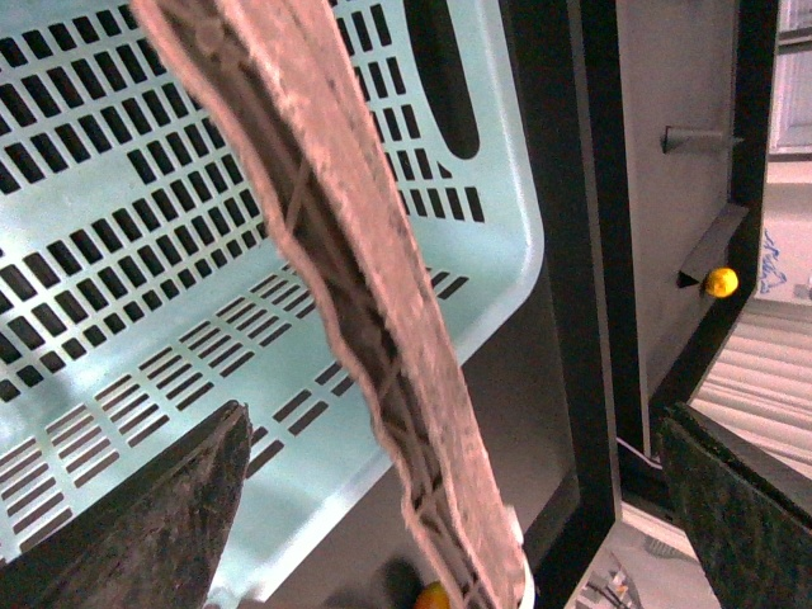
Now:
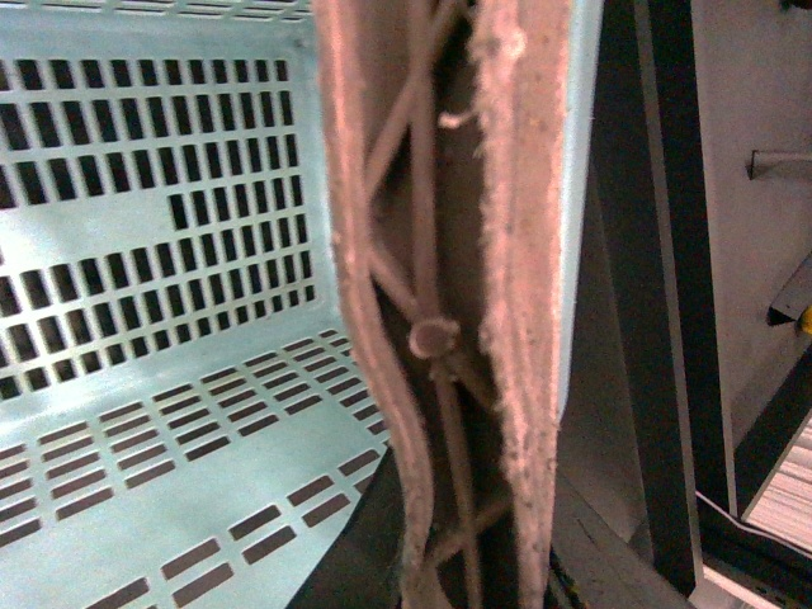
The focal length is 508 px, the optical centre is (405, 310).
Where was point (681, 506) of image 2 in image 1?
[604, 453]
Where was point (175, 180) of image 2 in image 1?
[128, 137]
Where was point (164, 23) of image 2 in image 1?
out of view
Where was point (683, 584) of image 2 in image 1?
[605, 522]
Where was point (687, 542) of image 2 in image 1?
[608, 485]
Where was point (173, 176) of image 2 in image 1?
[125, 134]
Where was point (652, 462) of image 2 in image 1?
[580, 413]
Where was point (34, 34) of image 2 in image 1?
out of view
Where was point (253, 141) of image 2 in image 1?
hidden
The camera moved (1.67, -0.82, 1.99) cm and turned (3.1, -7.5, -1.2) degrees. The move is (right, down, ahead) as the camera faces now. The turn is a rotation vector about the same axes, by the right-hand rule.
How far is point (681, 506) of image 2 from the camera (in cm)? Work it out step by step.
Match in image 1: (604, 453)
Lens distortion: small
Corrected for the turn = (604, 453) rotated by (-3.1, 7.5, 1.2) degrees = (686, 499)
Parallax in y = 499 - 506 = -7 px, too small to triangulate
Depth by eye ≈ 73.8 cm
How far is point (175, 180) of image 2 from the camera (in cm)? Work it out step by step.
Match in image 1: (128, 137)
Lens distortion: small
Corrected for the turn = (128, 137) rotated by (-3.1, 7.5, 1.2) degrees = (216, 172)
Parallax in x = 216 - 175 = 41 px
Pixels from centre = 216 - 405 = -189 px
Depth = (focal length · move right - pixels from centre · move ahead) / parallax = (508 · 1.67 - (-189) · 1.99) / 41 = (848.36 - (-376.11)) / 41 = 1224.47 / 41 = 29.9 cm
